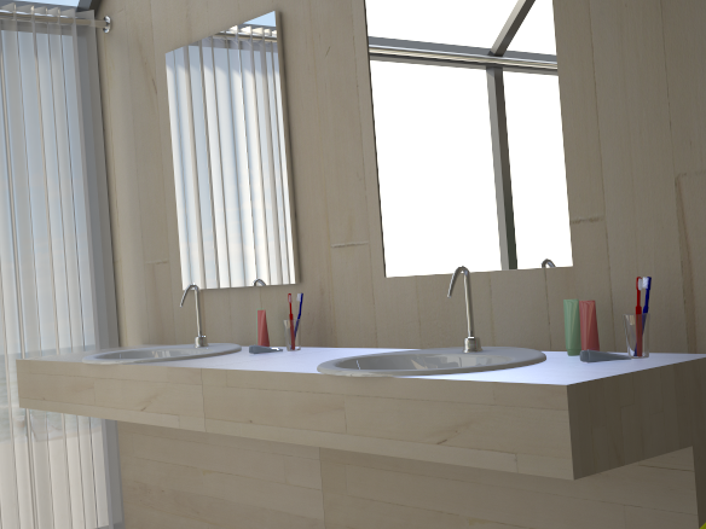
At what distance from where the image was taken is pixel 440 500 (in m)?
2.82

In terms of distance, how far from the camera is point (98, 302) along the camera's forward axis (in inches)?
163

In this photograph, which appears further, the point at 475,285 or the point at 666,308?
the point at 475,285

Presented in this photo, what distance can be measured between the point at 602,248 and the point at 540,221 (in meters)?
0.19

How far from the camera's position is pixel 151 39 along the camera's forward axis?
398 cm

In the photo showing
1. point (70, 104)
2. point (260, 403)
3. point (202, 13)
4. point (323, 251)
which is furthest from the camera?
point (70, 104)

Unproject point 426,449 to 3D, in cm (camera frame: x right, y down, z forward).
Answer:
(15, 39, 228)

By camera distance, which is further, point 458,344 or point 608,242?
point 458,344

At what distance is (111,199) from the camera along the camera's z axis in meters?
4.27

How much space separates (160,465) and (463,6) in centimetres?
199

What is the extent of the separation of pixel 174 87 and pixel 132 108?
0.35 metres

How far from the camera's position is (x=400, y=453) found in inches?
92.2

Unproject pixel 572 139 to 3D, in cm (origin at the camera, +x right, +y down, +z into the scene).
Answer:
(52, -30, 261)

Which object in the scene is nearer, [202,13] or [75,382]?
[75,382]

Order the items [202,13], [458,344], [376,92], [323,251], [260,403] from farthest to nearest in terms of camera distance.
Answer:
[202,13]
[323,251]
[376,92]
[458,344]
[260,403]

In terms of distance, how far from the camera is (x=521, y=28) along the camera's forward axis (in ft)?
8.89

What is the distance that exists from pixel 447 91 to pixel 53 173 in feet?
5.88

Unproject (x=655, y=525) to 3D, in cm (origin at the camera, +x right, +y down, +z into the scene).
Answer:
(64, 56, 235)

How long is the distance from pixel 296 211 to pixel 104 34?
1396 millimetres

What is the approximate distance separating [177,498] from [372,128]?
5.08ft

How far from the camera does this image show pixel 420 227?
3009 millimetres

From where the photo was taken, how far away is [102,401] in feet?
10.9

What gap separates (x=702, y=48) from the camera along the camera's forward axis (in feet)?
7.73
